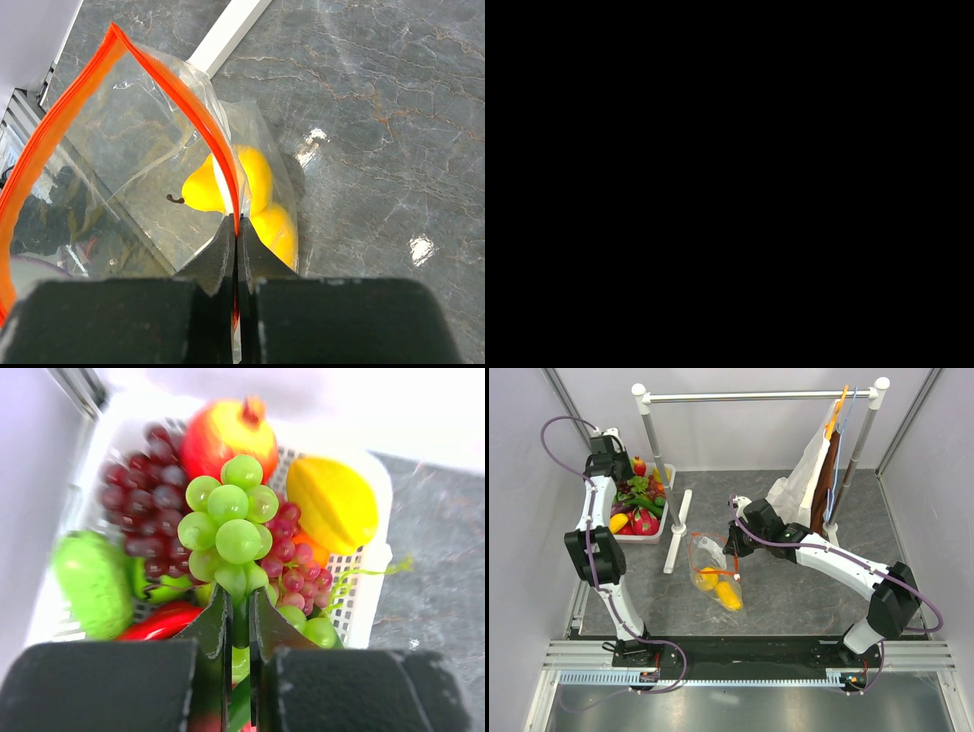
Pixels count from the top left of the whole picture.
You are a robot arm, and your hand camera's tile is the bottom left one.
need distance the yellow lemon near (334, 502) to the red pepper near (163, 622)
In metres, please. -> approximately 0.169 metres
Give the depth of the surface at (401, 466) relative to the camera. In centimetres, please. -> approximately 38.7 centimetres
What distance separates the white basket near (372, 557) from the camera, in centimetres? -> approximately 26.1 centimetres
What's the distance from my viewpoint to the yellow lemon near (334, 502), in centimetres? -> approximately 24.1 centimetres
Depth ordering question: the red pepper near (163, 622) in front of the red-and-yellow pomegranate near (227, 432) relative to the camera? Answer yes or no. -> no
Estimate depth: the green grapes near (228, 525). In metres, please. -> approximately 0.124 metres
